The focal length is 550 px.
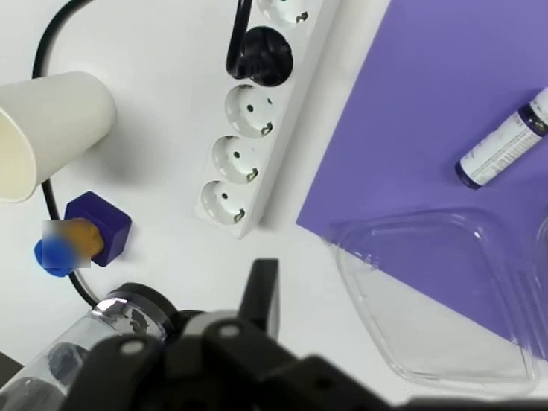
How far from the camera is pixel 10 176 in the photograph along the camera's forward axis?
16.85 inches

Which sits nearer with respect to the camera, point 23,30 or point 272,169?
point 272,169

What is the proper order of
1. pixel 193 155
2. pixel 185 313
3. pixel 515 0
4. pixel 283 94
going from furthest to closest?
pixel 185 313
pixel 193 155
pixel 283 94
pixel 515 0

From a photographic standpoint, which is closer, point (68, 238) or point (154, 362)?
point (154, 362)

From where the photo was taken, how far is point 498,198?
0.385 metres

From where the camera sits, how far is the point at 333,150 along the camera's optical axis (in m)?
0.423

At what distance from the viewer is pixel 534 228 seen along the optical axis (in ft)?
1.257

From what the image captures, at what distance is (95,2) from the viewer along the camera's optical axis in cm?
45.0

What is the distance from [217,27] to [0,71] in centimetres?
23.5

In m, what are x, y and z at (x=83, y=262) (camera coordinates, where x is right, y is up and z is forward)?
(-0.176, -0.054, 0.529)

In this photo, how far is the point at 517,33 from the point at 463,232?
0.150 metres

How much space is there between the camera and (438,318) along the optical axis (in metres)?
0.456

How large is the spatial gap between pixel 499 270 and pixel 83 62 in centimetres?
38.3

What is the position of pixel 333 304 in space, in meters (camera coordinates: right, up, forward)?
(0.055, -0.092, 0.497)

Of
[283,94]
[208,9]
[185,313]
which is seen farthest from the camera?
[185,313]

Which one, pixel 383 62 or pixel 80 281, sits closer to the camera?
pixel 383 62

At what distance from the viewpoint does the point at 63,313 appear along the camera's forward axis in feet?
2.218

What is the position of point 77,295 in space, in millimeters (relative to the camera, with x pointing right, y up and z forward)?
(-222, -104, 647)

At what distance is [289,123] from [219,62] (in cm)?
7.7

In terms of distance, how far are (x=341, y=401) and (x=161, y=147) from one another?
0.428 m

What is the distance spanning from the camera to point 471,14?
0.337 meters

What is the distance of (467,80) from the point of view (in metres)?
0.356

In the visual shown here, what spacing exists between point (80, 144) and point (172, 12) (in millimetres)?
129
